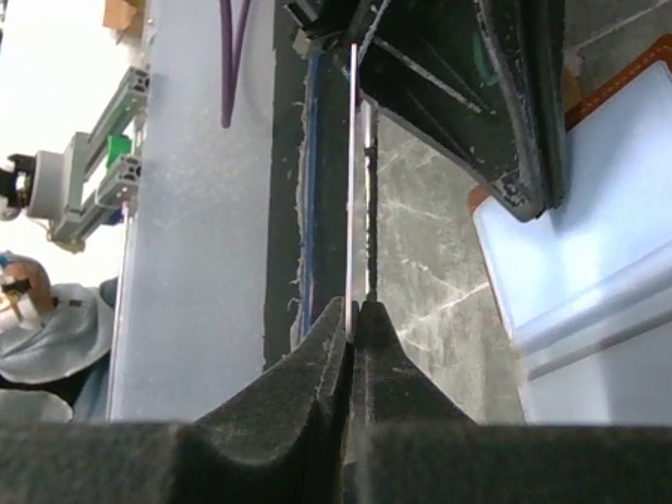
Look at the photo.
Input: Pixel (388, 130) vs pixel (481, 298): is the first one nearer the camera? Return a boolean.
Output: False
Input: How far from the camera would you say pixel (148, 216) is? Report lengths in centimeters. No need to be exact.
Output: 74
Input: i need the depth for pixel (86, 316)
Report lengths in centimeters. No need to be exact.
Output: 113
